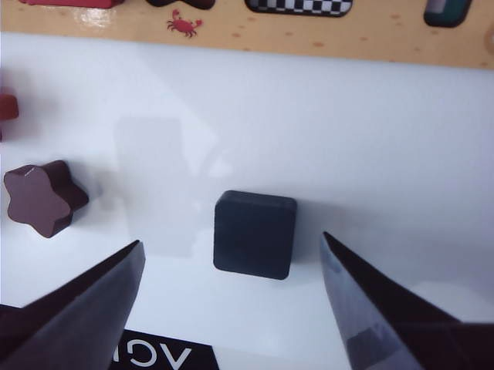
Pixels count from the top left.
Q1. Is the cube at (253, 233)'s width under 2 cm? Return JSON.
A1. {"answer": false}

